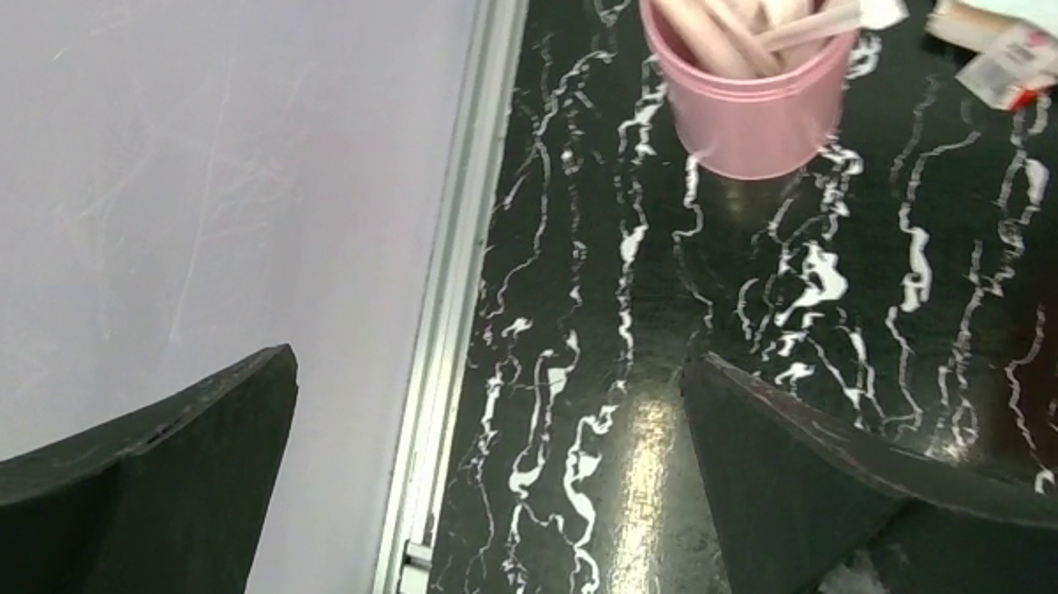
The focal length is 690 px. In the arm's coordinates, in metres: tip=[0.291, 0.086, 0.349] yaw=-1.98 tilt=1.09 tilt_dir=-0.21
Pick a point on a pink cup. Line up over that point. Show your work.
Pink cup: pixel (759, 129)
Where the gripper would land: (671, 398)
Gap right in the image: about 0.063 m
Gap up in the image: about 0.146 m
Image right, in the arm's axes = (cos(yaw), sin(yaw)) = (cos(-1.98), sin(-1.98)) = (-0.398, -0.917)
Image up, in the arm's axes = (-sin(yaw), cos(yaw)) = (0.917, -0.398)
Move = gap right * image right + gap up * image up = 0.063 * (-0.398, -0.917) + 0.146 * (0.917, -0.398) = (0.109, -0.116) m
Target = tip + move = (0.291, 0.086) + (0.109, -0.116) = (0.400, -0.030) m
Distance to move = sqrt(0.109^2 + (-0.116)^2) = 0.159 m
Lined up before moving (within 0.02 m)? 0.159 >= 0.02, so no
